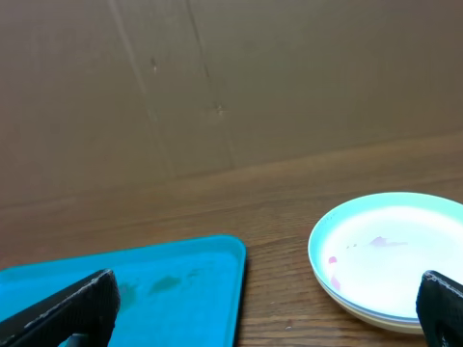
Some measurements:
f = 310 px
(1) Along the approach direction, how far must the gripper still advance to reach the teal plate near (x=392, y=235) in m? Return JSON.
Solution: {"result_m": 0.220}
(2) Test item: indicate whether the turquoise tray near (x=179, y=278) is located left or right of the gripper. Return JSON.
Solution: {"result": "left"}
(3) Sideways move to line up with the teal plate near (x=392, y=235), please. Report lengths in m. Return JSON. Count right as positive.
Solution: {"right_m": 0.140}
